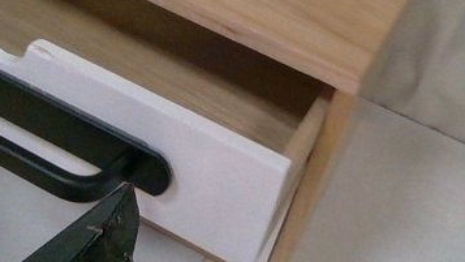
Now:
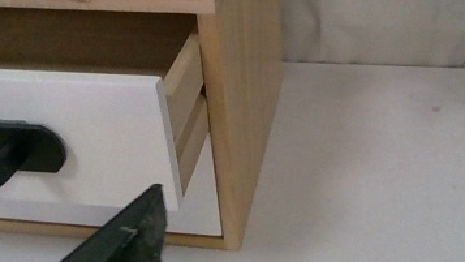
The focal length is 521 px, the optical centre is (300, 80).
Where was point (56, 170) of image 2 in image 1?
[156, 194]
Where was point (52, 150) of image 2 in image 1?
[158, 174]
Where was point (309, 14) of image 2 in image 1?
[411, 70]
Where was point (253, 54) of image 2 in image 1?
[356, 112]
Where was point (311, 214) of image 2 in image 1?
out of view
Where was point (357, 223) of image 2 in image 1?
out of view
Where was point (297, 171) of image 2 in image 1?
[348, 227]
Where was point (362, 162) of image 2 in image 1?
[413, 243]
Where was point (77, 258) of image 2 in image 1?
on the gripper
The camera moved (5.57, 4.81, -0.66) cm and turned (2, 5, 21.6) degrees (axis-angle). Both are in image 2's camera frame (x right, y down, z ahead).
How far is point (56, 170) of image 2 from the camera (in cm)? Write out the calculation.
Match in image 1: (156, 194)
Lens distortion: small
Without the rotation = (156, 194) rotated by (-2, -5, -21.6) degrees = (163, 271)
Parallax in x = 163 − 56 = 107 px
Pixels from centre = 163 − 300 = -137 px
Depth = (focal length × move right − pixels from centre × move ahead) / parallax = (521 × 5.57 − (-137) × (-0.66)) / 107 = (2901.97 − 90.42) / 107 = 2811.55 / 107 = 26.3 cm
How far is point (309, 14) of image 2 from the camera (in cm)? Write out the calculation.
Match in image 1: (411, 70)
Lens distortion: small
Without the rotation = (411, 70) rotated by (-2, -5, -21.6) degrees = (357, 57)
Parallax in x = 357 − 309 = 48 px
Pixels from centre = 357 − 300 = 57 px
Depth = (focal length × move right − pixels from centre × move ahead) / parallax = (521 × 5.57 − 57 × (-0.66)) / 48 = (2901.97 − (-37.62)) / 48 = 2939.59 / 48 = 61.2 cm
